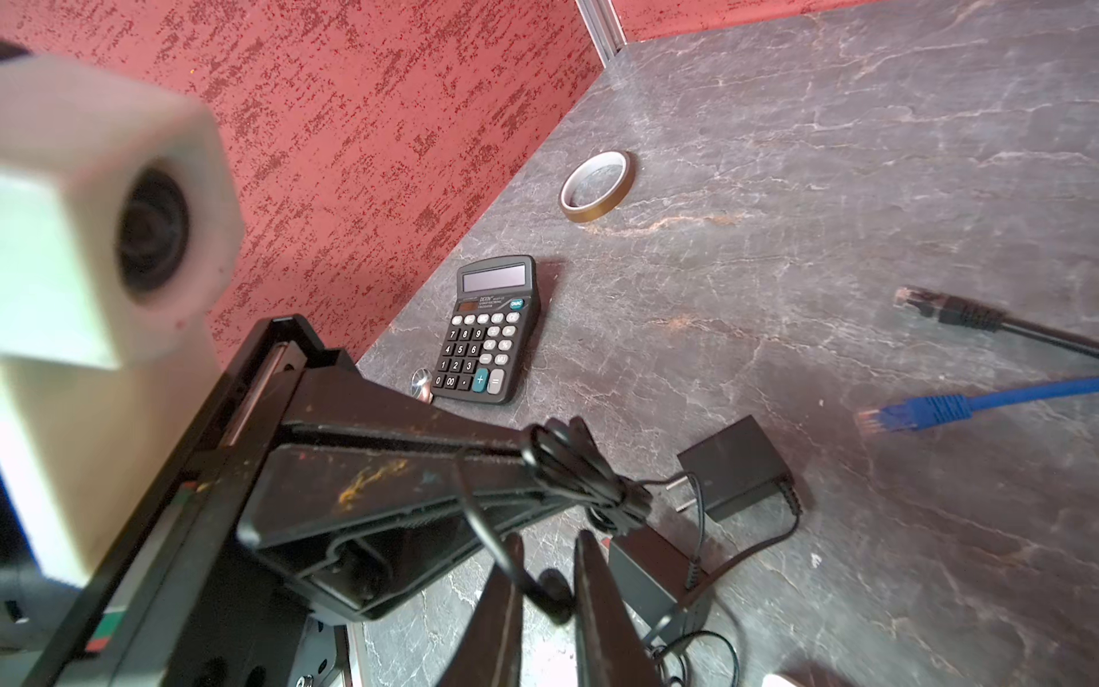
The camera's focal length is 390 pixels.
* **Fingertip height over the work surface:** 171 mm
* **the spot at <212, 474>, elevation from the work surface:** 225 mm
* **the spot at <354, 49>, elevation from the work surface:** 237 mm
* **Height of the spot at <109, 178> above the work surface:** 266 mm
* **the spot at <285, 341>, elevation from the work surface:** 217 mm
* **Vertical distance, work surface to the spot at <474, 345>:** 23 mm
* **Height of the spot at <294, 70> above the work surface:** 266 mm
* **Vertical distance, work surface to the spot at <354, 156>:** 163 mm
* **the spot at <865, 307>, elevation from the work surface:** 0 mm
